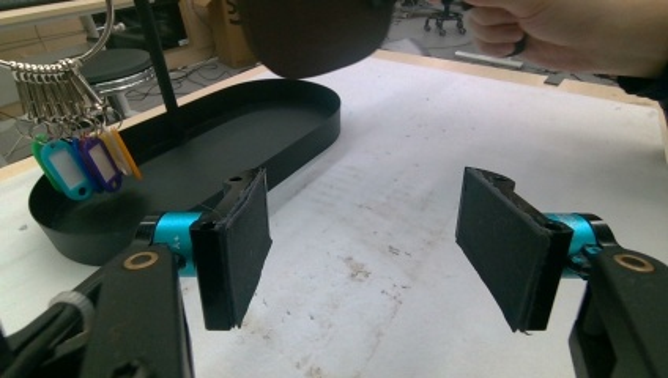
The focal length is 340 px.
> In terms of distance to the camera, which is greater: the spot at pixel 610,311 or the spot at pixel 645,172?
spot at pixel 645,172
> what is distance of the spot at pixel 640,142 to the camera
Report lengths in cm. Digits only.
34.7
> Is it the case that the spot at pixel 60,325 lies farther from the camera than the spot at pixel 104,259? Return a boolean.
False
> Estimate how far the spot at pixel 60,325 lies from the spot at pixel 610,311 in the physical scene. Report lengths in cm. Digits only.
9.7
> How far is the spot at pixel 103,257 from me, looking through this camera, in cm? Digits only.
22.1
